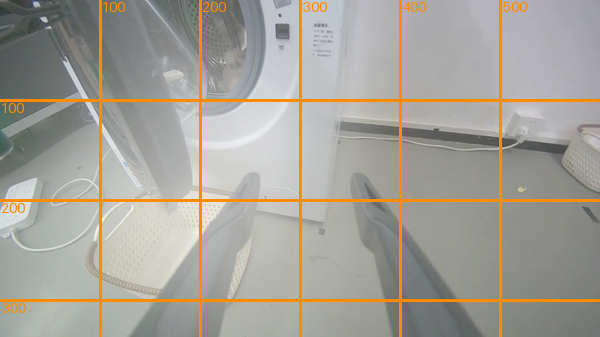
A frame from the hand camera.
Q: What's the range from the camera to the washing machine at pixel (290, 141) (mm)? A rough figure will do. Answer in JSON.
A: {"estimate_mm": 472}
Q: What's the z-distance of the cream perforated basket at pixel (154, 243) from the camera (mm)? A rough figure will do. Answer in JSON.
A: {"estimate_mm": 586}
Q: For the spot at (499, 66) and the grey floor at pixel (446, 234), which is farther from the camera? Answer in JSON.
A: {"estimate": "spot at (499, 66)"}
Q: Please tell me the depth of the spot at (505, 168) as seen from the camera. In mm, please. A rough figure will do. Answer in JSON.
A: {"estimate_mm": 818}
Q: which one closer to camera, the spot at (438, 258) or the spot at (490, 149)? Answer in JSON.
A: {"estimate": "spot at (438, 258)"}
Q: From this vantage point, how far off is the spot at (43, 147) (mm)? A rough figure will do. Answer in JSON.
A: {"estimate_mm": 1005}
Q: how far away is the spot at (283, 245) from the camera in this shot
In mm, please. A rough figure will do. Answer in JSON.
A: {"estimate_mm": 608}
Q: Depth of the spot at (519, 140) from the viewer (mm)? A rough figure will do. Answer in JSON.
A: {"estimate_mm": 846}
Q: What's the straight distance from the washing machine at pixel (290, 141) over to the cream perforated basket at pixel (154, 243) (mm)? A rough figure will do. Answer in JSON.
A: {"estimate_mm": 450}
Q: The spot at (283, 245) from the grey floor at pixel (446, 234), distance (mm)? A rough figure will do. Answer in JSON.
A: {"estimate_mm": 446}
